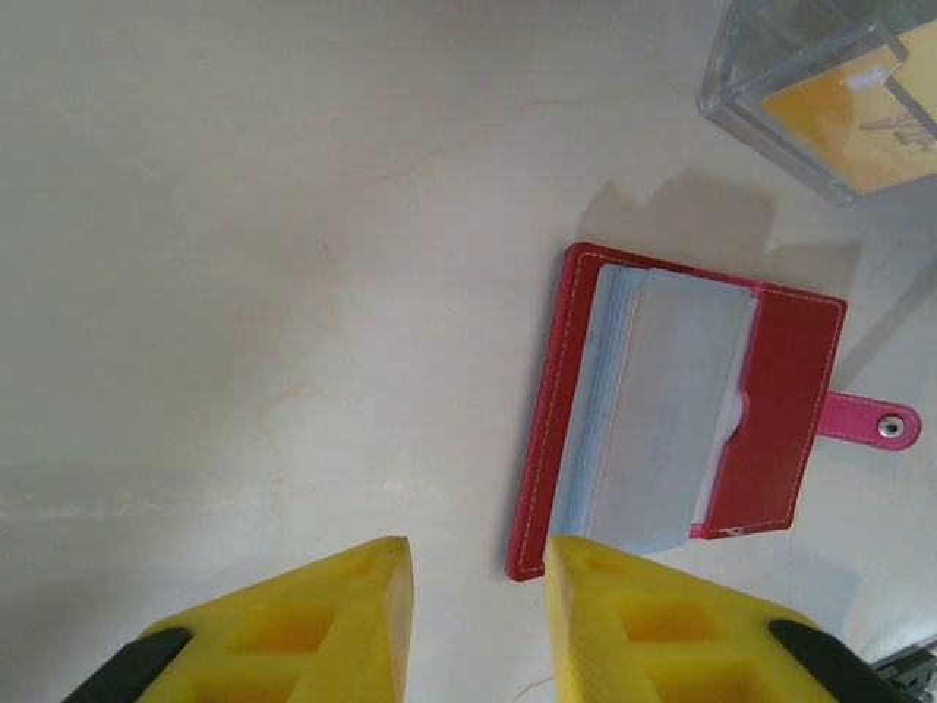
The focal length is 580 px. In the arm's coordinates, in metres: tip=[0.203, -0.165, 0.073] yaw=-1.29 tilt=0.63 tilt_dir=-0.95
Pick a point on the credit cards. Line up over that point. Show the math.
Credit cards: at (848, 104)
Where the gripper would land: (342, 447)
Offset right in the image ≈ 0.171 m
Offset up in the image ≈ 0.086 m
Image right, in the arm's axes = (cos(yaw), sin(yaw)) = (cos(-1.29), sin(-1.29)) = (0.277, -0.961)
Image up, in the arm's axes = (-sin(yaw), cos(yaw)) = (0.961, 0.277)
Move = offset right × image right + offset up × image up = 0.171 × (0.277, -0.961) + 0.086 × (0.961, 0.277) = (0.130, -0.141) m
New position = tip + move = (0.203, -0.165) + (0.130, -0.141) = (0.333, -0.306) m
Distance to move = √(0.130² + (-0.141)²) = 0.192 m
Already lined up (within 0.02 m)? 0.192 ≥ 0.02, so no
